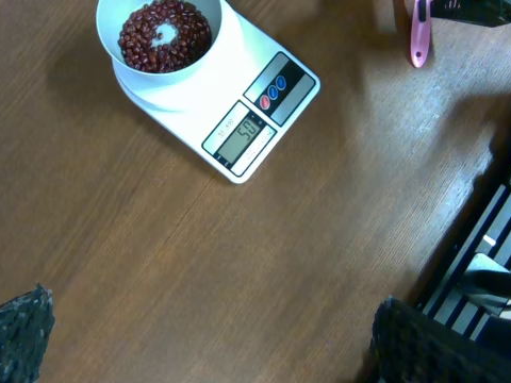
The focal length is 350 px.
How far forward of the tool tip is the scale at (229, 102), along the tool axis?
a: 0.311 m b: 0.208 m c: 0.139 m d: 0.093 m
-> a: 0.311 m
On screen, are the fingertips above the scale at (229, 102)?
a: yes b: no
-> b: no
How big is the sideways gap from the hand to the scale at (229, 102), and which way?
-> 0.012 m to the right
